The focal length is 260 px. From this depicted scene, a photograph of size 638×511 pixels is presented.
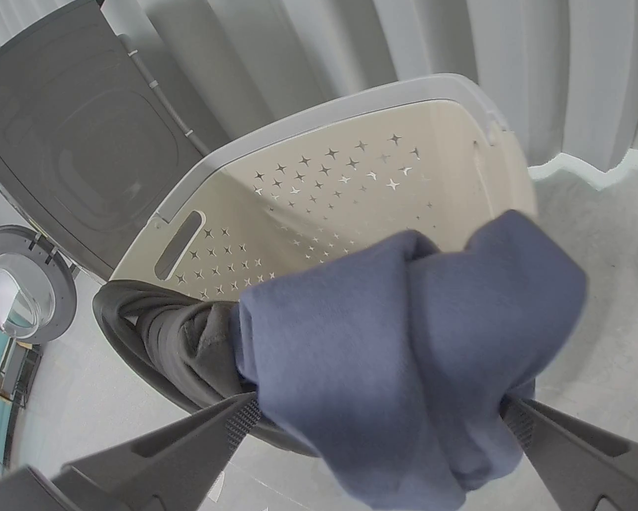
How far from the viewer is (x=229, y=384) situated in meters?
0.128

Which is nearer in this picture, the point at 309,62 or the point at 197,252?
the point at 197,252

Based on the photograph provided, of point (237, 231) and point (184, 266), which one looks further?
point (237, 231)

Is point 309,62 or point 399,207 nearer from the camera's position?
point 399,207

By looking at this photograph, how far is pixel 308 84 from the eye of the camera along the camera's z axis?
2.010 feet

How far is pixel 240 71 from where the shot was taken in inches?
22.74

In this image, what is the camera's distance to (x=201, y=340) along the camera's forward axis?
132 mm

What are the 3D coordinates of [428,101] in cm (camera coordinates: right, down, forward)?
(9.8, -15.0, 21.0)

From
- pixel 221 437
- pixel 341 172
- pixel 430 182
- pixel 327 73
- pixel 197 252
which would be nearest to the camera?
pixel 221 437

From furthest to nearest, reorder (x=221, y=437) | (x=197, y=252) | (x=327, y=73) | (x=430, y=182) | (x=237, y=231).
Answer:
1. (x=327, y=73)
2. (x=237, y=231)
3. (x=197, y=252)
4. (x=430, y=182)
5. (x=221, y=437)

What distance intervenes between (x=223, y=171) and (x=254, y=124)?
0.467m

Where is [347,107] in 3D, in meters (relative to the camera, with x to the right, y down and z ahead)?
(0.025, -0.159, 0.254)

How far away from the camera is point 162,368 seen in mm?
176

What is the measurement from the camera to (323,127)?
0.913 ft

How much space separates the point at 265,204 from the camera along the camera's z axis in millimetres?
405

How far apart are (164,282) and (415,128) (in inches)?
13.55

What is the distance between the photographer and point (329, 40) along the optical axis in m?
0.450

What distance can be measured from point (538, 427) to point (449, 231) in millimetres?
295

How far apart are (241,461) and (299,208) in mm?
480

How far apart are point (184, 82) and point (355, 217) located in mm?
691

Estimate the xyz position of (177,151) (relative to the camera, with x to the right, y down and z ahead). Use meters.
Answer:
(-0.356, -0.252, 0.590)

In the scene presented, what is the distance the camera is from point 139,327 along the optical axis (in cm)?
19.0

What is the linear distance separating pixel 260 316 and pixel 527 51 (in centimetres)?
60.1
